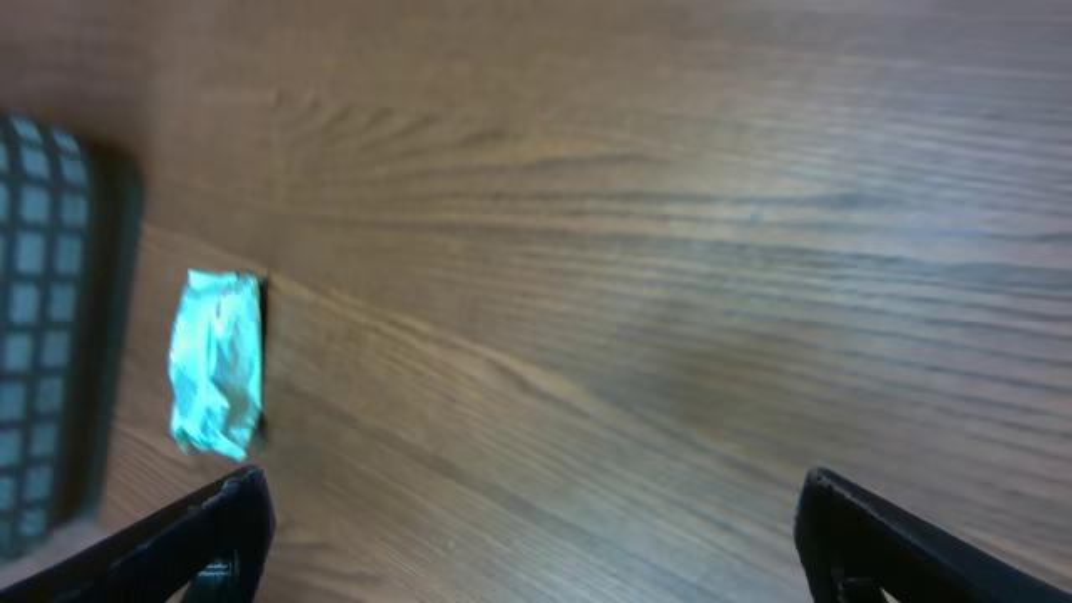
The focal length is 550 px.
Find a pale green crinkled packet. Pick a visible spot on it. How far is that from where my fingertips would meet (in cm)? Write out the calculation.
Where the fingertips would meet: pixel (530, 498), depth ~ 9.5 cm
Pale green crinkled packet: pixel (218, 357), depth ~ 36.1 cm
Ahead = object depth - fingertip depth = 36.1 - 9.5 = 26.6 cm
Right of the fingertips ~ -20.8 cm
Down from the fingertips ~ 0.4 cm
Total distance = sqrt(ahead**2 + right**2 + down**2) = sqrt(26.6**2 + (-20.8)**2 + 0.4**2) = 33.8 cm
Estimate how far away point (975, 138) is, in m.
0.209
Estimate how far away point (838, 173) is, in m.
0.229
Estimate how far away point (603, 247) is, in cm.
27.4
